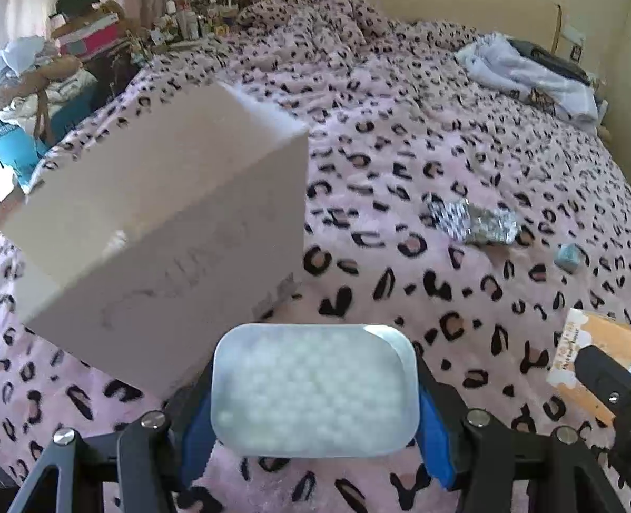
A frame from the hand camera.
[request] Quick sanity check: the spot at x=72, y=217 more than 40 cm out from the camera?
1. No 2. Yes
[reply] 1
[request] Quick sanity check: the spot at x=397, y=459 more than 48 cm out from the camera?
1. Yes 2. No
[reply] 2
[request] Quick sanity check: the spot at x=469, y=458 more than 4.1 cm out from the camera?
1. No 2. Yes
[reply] 2
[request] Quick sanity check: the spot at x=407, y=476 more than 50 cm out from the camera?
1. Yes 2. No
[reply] 2
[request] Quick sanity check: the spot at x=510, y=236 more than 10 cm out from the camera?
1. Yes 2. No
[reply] 1
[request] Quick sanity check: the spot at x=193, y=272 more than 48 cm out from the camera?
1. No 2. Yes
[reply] 1
